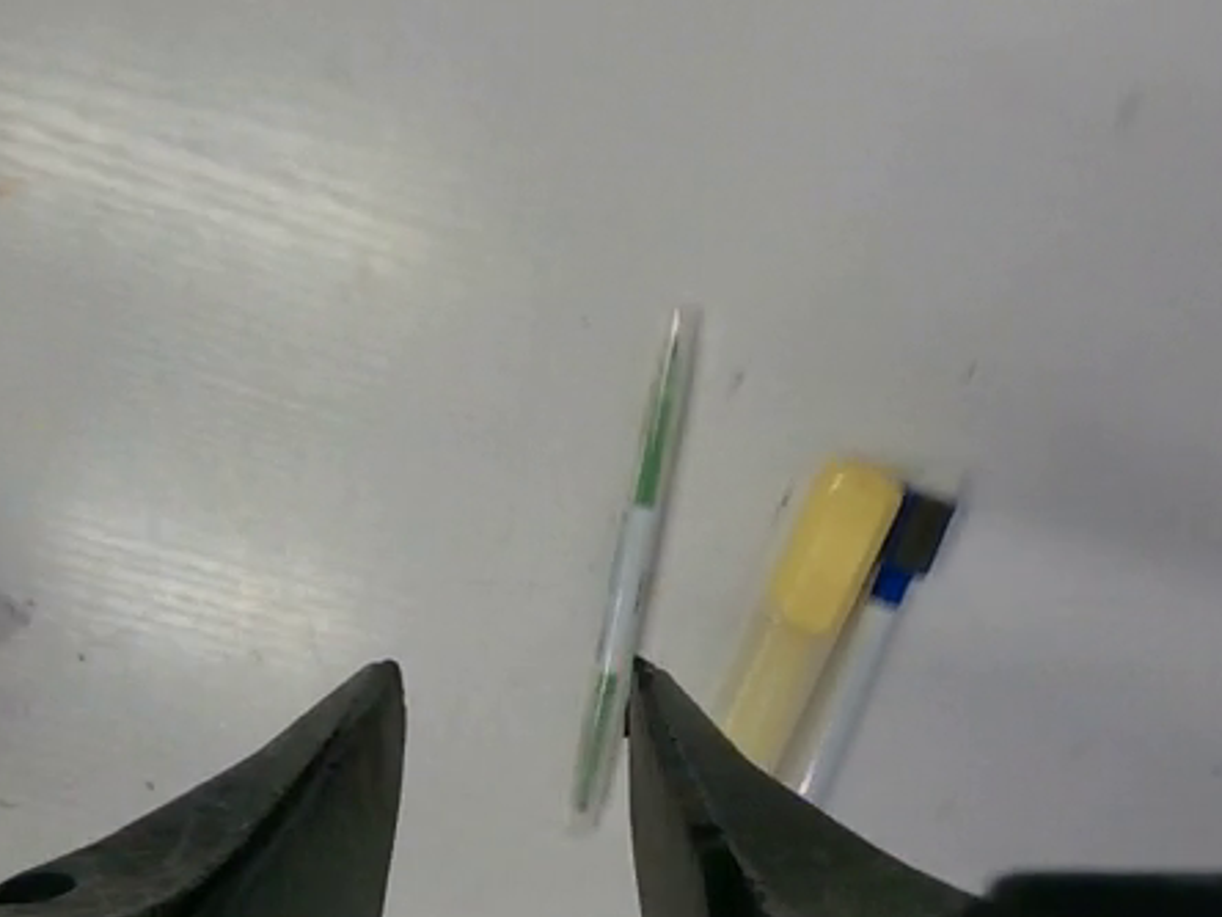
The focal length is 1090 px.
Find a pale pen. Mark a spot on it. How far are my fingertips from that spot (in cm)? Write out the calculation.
Where the fingertips would meet: pixel (510, 691), depth: about 14.9 cm
Pale pen: pixel (634, 549), depth: about 29.7 cm
Forward = object depth - fingertip depth = 29.7 - 14.9 = 14.8 cm
Right of the fingertips: about 2.8 cm
Down from the fingertips: about -2.0 cm
Total distance = sqrt(forward^2 + right^2 + down^2) = sqrt(14.8^2 + 2.8^2 + (-2.0)^2) = 15.2 cm
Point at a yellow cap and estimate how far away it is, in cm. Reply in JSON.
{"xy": [818, 590], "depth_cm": 28.1}
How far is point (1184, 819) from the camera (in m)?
0.300
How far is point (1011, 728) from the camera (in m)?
0.299
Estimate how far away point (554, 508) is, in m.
0.298
